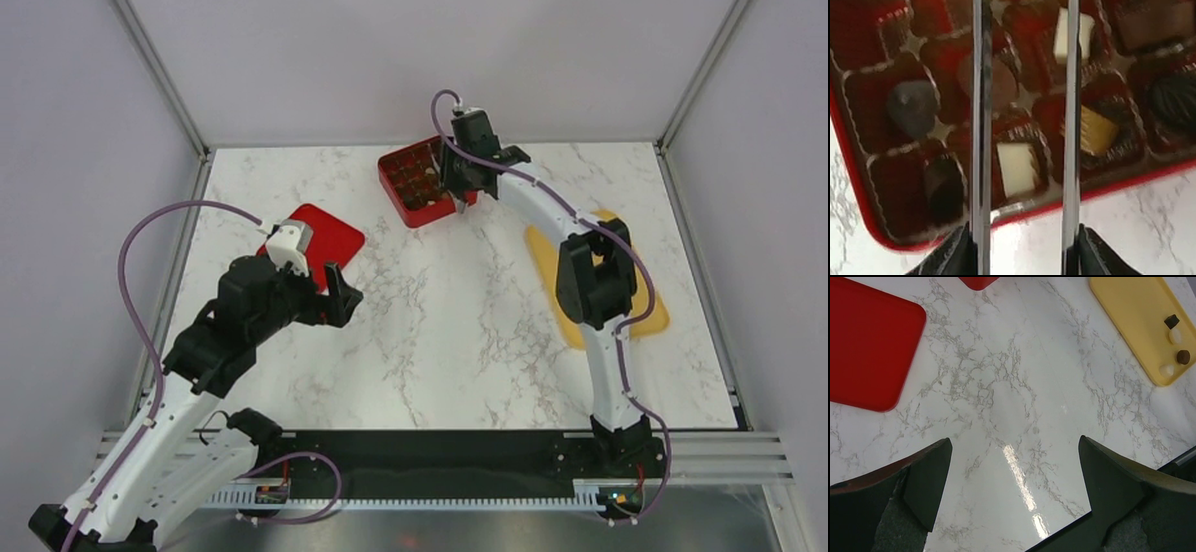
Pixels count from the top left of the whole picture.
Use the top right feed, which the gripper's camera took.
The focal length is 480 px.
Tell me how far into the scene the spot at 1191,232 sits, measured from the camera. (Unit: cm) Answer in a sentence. Measured from the camera, the spot at 1191,232 is 23.9 centimeters away.
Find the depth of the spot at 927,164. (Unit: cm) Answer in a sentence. Seen from the camera, the spot at 927,164 lies at a depth of 24.7 centimeters.
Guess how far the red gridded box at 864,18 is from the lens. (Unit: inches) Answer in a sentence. Seen from the camera, the red gridded box at 864,18 lies at a depth of 10.7 inches.
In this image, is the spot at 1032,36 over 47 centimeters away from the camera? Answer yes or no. no
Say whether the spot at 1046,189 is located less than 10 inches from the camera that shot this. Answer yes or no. yes
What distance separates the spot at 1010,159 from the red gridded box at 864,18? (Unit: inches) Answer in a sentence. The actual distance between the spot at 1010,159 and the red gridded box at 864,18 is close to 4.5 inches.
